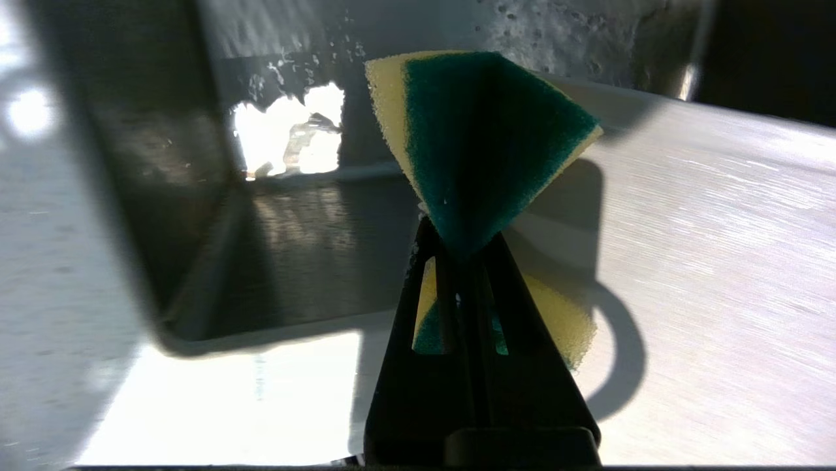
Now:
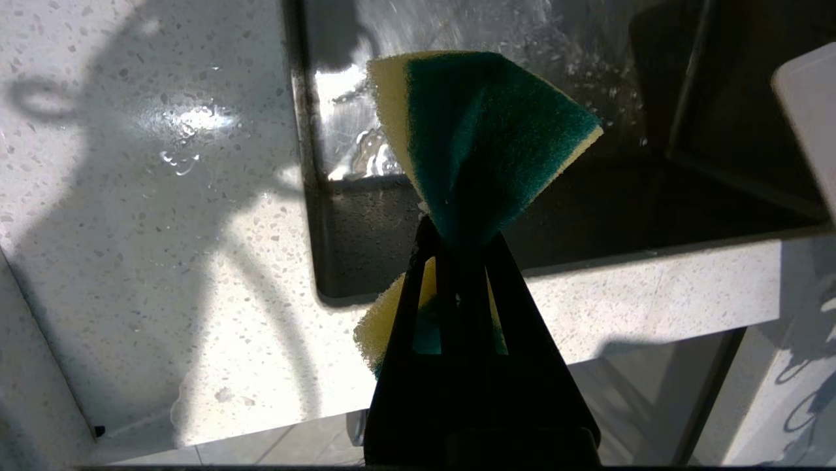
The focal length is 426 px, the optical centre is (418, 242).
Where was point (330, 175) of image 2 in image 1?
[251, 173]
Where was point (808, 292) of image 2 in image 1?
out of view
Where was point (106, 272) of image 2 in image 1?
out of view
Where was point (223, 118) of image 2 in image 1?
out of view
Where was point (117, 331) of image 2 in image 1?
out of view
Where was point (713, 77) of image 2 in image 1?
[732, 36]
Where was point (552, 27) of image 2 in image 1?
out of view
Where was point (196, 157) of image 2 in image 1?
out of view
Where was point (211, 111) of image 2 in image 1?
out of view
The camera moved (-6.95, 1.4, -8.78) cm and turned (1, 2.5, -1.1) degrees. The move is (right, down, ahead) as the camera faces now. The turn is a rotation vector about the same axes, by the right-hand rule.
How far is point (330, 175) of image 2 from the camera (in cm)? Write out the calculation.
In image 1: (251, 173)
Lens distortion: small
With the camera's turn undone = (251, 173) rotated by (-1, -2.5, 1.1) degrees = (231, 176)
Disparity in x = 231 - 330 = -99 px
Pixels from centre = 231 - 418 = -187 px
Depth = (focal length * move right - pixels from centre * move ahead) / disparity = (426 * (-6.95) - (-187) * (-8.78)) / (-99) = (-2960.7 - 1641.86) / (-99) = -4602.56 / (-99) = 46.5 cm
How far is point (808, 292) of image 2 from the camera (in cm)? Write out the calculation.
In image 1: out of view, so can't triangulate
Depth by eye ≈ 44.2 cm
